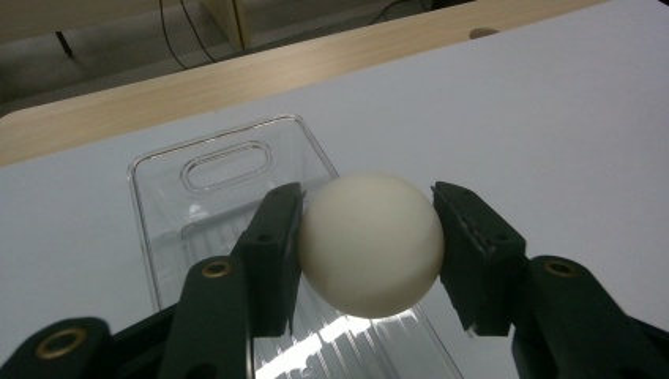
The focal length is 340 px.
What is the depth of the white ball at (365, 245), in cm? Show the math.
Physical span ~ 3.7 cm
Endpoints: (298, 245), (444, 245)
Span in pixels = 444 - 298 = 146 px
Depth = focal length * physical span / span in pixels = 340 * 3.7 / 146 = 8.6 cm
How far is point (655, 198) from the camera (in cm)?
27.8
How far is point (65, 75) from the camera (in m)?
1.395
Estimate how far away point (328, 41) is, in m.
0.413
